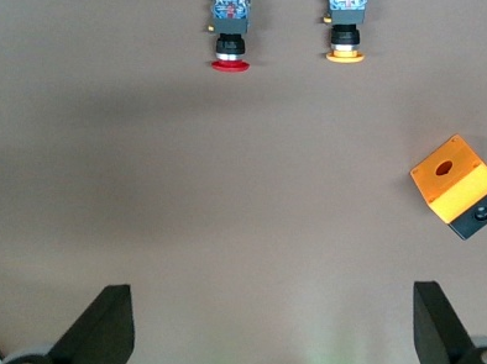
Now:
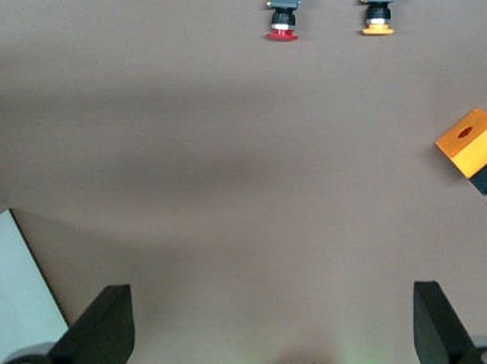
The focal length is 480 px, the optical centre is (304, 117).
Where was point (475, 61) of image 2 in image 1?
[456, 83]
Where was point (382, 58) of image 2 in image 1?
[350, 84]
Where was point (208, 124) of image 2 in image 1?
[149, 162]
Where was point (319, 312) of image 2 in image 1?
[286, 342]
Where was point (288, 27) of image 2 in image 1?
[236, 57]
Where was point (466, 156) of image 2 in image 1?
[445, 201]
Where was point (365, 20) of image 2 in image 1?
[329, 41]
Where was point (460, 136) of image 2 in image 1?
[438, 172]
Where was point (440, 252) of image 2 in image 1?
[413, 279]
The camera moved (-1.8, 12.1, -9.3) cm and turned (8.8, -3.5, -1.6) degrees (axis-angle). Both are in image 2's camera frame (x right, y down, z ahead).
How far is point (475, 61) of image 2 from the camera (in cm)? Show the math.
In image 1: (456, 83)
Lens distortion: small
Corrected for the turn = (456, 83) rotated by (-8.8, 3.5, 1.6) degrees = (489, 162)
Shift in y = 162 - 61 = 101 px
Pixels from centre = 162 - 117 = 45 px
Depth = (focal length * move down - pixels from centre * move ahead) / shift = (480 * 12.1 - 45 * (-9.3)) / 101 = (5808 - (-418.5)) / 101 = 6226.5 / 101 = 61.6 cm
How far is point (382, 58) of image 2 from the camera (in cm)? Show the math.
In image 1: (350, 84)
Lens distortion: small
Corrected for the turn = (350, 84) rotated by (-8.8, 3.5, 1.6) degrees = (380, 160)
Shift in y = 160 - 58 = 102 px
Pixels from centre = 160 - 117 = 43 px
Depth = (focal length * move down - pixels from centre * move ahead) / shift = (480 * 12.1 - 43 * (-9.3)) / 102 = (5808 - (-399.9)) / 102 = 6207.9 / 102 = 60.9 cm
